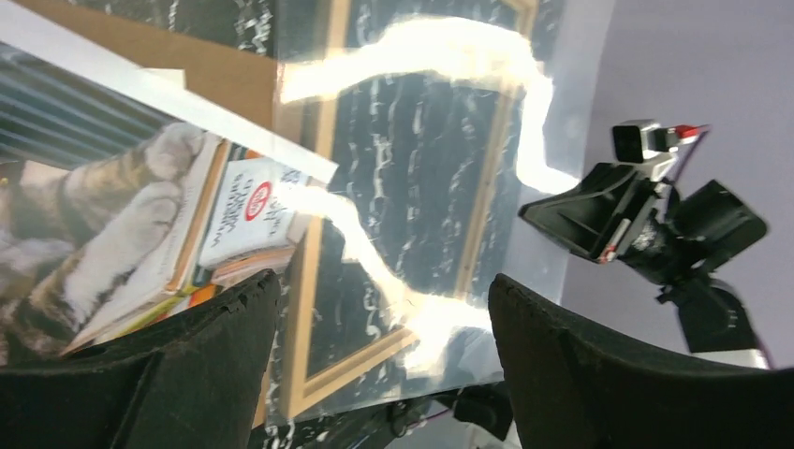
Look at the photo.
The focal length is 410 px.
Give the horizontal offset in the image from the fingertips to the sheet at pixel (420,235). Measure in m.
For the sheet at pixel (420,235): 0.039 m right.
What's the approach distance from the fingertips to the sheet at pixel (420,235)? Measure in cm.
About 22.1 cm.
